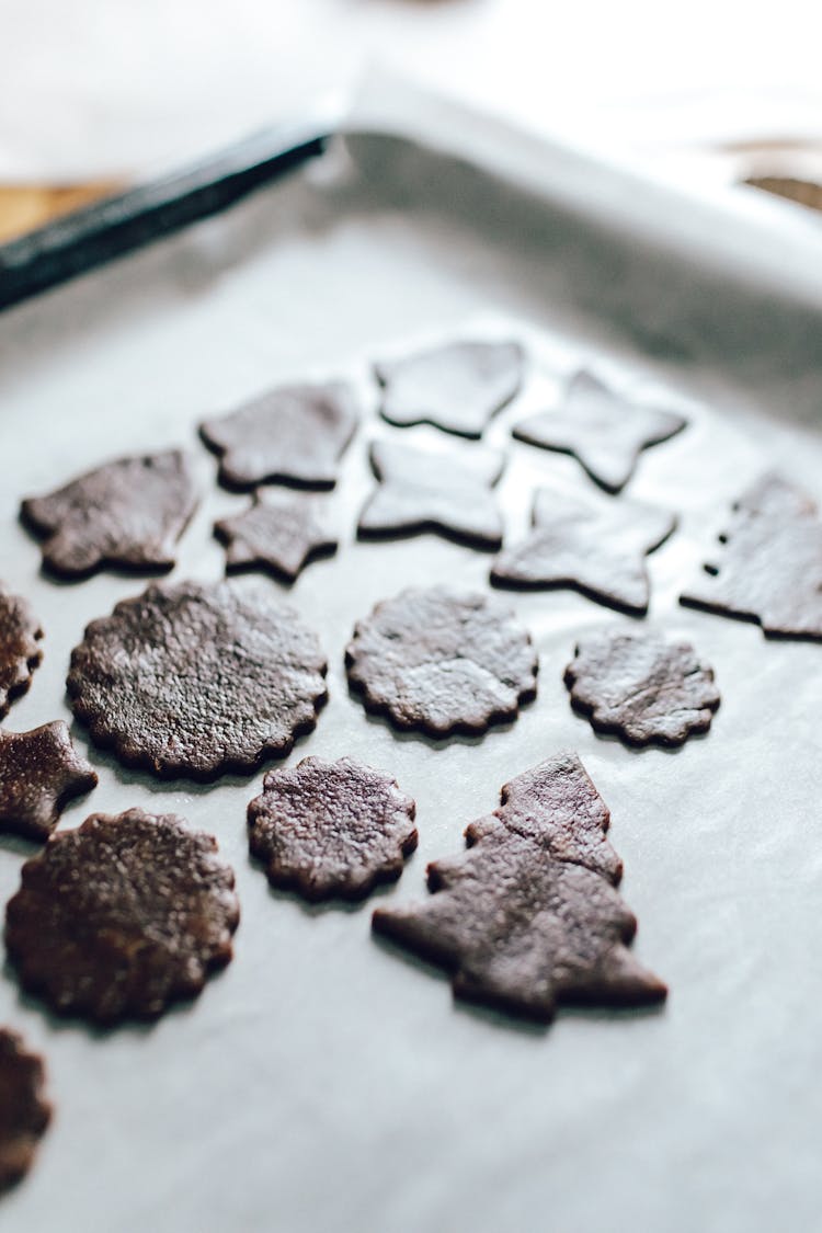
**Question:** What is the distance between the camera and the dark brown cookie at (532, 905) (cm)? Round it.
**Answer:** 35 cm

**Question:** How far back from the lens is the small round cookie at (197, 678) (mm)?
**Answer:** 387 mm

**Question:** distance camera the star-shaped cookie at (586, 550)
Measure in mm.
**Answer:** 421 mm

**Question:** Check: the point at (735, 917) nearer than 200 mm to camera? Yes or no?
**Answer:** no

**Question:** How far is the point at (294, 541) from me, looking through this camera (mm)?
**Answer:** 420 mm

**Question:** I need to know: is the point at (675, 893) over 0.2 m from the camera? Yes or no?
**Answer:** yes

